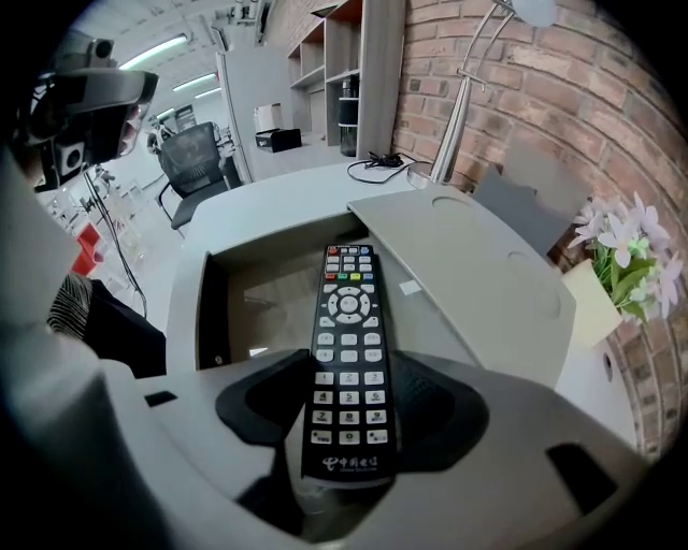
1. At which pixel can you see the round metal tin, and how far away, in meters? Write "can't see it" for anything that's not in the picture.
can't see it
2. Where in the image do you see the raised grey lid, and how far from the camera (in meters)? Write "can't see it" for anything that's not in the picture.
(474,270), 0.115 meters
